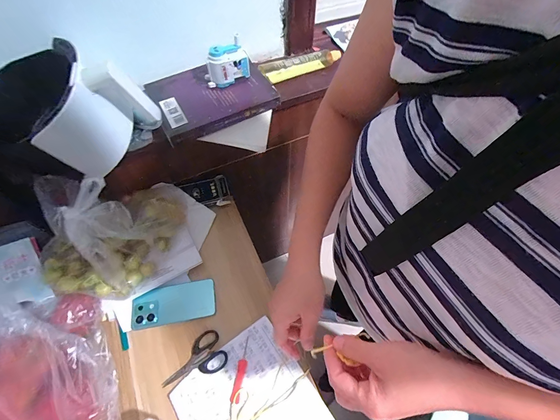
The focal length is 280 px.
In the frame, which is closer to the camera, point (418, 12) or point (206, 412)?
point (418, 12)

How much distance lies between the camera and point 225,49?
1.809 feet

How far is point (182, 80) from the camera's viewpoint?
1.971 feet

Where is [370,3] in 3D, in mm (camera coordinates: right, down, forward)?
(91, -209, 287)

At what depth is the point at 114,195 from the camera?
2.032 feet

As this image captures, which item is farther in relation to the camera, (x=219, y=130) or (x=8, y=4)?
(x=219, y=130)

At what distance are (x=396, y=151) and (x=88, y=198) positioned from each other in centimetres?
43.8

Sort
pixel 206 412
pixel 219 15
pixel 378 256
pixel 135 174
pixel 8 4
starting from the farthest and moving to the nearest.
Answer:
pixel 135 174, pixel 219 15, pixel 206 412, pixel 8 4, pixel 378 256

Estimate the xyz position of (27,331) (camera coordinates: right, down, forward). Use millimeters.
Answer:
(-335, 161, 377)

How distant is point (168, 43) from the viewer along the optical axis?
508mm

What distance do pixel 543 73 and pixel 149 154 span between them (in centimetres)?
62.0

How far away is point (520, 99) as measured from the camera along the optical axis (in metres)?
0.16

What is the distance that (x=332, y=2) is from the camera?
2.526ft

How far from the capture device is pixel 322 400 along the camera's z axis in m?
0.48

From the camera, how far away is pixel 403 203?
227 millimetres

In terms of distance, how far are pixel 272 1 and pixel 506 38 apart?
632mm

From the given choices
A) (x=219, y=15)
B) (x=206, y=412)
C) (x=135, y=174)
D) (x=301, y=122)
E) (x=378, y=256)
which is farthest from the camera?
(x=301, y=122)

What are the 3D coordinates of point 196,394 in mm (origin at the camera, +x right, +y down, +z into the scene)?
(-143, 317, 487)

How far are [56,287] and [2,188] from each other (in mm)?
208

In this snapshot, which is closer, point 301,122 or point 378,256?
point 378,256

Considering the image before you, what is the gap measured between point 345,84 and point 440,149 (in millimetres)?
199

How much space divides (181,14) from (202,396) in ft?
2.08

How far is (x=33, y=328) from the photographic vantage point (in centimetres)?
38.0
